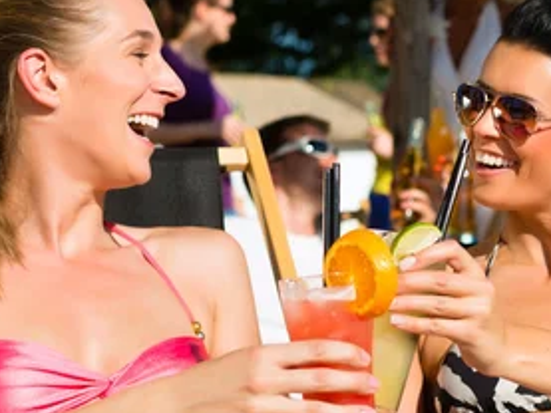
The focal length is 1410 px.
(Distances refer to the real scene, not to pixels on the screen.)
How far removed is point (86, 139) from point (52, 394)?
1.45ft

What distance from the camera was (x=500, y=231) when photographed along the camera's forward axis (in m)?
2.97

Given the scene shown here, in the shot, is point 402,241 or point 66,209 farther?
point 66,209

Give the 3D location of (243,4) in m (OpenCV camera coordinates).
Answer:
(-0.52, -3.28, 22.98)

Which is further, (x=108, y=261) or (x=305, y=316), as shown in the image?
(x=108, y=261)

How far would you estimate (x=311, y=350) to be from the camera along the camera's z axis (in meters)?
1.91

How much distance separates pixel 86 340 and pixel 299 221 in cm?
337

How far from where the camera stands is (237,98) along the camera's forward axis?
29.4 m

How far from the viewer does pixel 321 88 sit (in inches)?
1360

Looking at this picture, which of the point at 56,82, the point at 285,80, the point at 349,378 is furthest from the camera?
the point at 285,80

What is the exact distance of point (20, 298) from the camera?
2.43 metres

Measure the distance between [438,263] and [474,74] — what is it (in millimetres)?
2870

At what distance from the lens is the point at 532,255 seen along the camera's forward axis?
285 cm

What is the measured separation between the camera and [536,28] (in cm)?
267

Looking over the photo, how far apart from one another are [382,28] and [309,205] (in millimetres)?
1112

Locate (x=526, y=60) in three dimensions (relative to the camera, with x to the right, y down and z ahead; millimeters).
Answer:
(478, -279, 2667)

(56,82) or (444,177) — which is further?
(444,177)

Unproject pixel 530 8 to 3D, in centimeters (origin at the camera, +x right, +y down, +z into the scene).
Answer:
(49, -38, 269)

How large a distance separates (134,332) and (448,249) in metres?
0.63

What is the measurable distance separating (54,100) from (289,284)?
61 cm

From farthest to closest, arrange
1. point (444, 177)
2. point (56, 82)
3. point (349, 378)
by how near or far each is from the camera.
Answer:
point (444, 177) → point (56, 82) → point (349, 378)

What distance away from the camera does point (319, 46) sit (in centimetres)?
2465

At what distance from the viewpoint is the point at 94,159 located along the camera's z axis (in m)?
2.46
